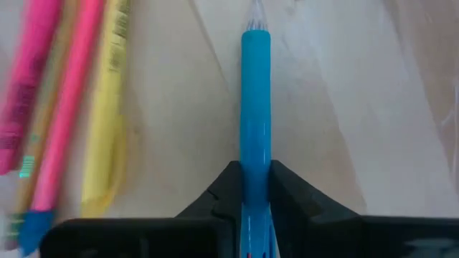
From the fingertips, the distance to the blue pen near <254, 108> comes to 3.0 cm.
